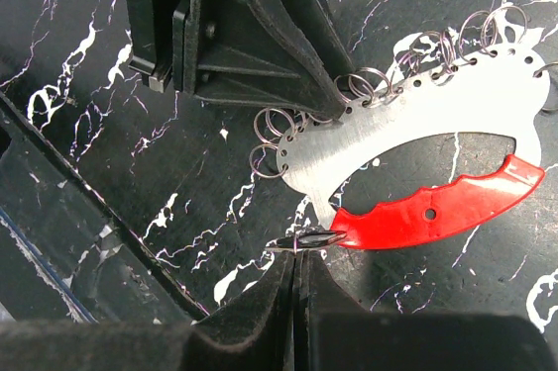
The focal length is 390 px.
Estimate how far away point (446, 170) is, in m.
0.21
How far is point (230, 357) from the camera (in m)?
0.04
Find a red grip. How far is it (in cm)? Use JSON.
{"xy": [441, 212], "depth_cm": 20.8}
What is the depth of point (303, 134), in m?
0.23
